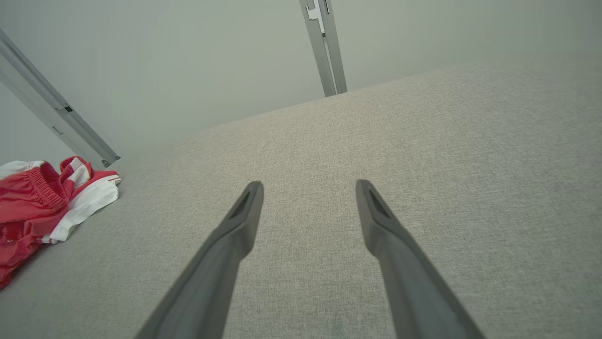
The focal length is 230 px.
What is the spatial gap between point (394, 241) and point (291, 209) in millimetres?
187

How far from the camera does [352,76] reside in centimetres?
73.4

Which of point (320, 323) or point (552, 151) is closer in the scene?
point (320, 323)

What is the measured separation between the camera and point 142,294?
24.4 cm

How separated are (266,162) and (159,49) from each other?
2.215 feet

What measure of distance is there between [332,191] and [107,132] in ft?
3.679

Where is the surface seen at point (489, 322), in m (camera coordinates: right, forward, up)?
(0.125, 0.147, -0.102)

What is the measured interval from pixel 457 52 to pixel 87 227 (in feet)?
3.148

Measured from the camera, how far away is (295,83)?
76.1cm

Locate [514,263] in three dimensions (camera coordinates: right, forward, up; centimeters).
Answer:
(15.5, 16.2, -6.9)

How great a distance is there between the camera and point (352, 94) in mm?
449

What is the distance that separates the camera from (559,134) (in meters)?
0.224

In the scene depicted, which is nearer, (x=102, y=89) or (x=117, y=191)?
(x=117, y=191)

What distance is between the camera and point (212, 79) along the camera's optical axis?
0.776 meters

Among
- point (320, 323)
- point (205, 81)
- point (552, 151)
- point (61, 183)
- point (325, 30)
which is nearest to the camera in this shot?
point (320, 323)

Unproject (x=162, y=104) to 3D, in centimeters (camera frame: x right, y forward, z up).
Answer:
(-51.4, 85.3, 24.0)

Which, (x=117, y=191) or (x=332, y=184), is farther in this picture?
(x=117, y=191)

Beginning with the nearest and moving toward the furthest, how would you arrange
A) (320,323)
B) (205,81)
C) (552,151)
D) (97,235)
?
(320,323) < (552,151) < (97,235) < (205,81)

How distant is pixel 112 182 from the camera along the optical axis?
1.446ft

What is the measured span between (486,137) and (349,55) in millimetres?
544

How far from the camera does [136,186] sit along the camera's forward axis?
417 mm

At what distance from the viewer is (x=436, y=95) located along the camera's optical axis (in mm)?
342

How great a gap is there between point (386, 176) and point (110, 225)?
0.409 metres
